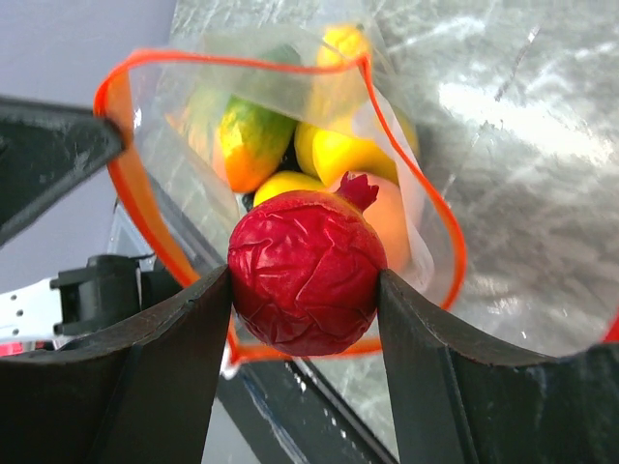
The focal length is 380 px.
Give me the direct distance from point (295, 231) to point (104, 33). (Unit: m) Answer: The distance is about 0.575 metres.
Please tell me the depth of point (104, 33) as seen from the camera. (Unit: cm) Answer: I'd say 53.5 centimetres.
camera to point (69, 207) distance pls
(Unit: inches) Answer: 25.5 inches, roughly.
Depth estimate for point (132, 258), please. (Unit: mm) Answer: About 433 millimetres from the camera.
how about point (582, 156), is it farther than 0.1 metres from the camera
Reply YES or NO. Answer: YES
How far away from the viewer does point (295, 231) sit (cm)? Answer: Point (295, 231) sits about 13.0 centimetres away.
